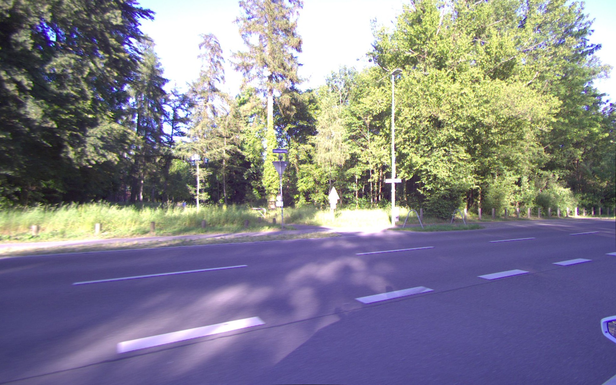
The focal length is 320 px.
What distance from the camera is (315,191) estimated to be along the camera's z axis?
43.4m

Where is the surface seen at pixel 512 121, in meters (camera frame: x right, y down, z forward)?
(12.59, -4.38, 19.65)

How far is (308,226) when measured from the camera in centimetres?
1707

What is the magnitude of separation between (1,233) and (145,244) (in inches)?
243

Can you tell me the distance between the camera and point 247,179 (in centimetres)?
6073

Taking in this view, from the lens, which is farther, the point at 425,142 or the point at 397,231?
the point at 425,142

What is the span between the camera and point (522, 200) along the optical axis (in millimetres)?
28668

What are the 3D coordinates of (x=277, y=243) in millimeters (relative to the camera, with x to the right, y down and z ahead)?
(-1007, 1428, 9772)

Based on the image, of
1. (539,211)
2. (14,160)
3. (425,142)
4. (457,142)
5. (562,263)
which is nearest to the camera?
(562,263)

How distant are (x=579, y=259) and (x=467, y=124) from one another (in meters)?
12.4

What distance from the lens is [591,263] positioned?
7.51 meters

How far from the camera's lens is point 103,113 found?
56.8 feet

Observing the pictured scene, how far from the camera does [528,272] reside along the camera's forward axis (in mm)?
6466

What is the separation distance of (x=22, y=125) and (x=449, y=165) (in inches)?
838

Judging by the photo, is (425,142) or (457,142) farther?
(425,142)

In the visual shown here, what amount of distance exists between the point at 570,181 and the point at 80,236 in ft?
150

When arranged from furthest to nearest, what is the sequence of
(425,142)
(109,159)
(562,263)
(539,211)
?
(539,211) > (425,142) > (109,159) > (562,263)

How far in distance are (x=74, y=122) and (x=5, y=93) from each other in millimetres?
2456

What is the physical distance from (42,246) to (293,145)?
34.4 metres

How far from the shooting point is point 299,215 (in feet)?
76.9

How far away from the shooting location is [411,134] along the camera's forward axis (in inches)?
771

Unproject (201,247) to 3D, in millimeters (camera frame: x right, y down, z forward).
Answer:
(-2966, 1389, 8600)

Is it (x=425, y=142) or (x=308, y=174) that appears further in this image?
(x=308, y=174)
